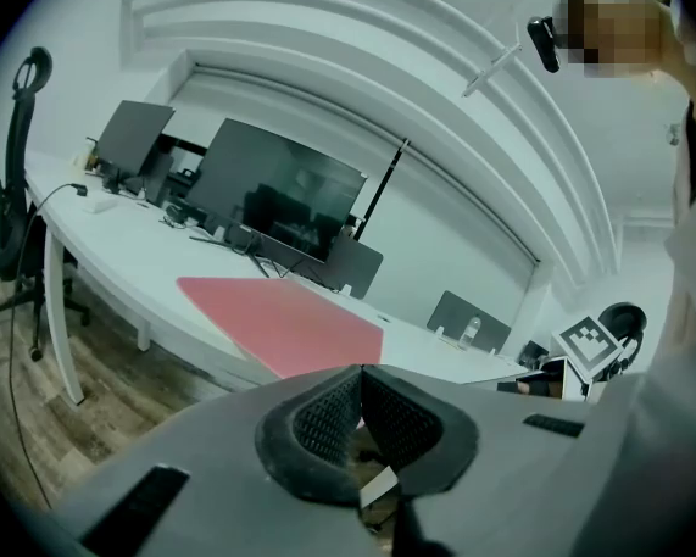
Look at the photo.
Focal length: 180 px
Q1. Which is closer to the camera if you compare the spot at <369, 330> and the spot at <517, 223>?
A1. spot at <369, 330>

Q2. How far into the scene is the spot at <394, 146>, counting from the camera, in inches?
A2. 40.3

Q3. Estimate depth: the spot at <343, 357>. In inches, please.
A3. 13.0

Q4. what is distance of the spot at <245, 343> to the camera
In inches, please.
A4. 9.5

Q5. Camera-to-spot at <475, 302> range, in inches?
A5. 51.1

Q6. How far does the spot at <404, 290> lie from the point of view of this shot, in inches?
A6. 46.7

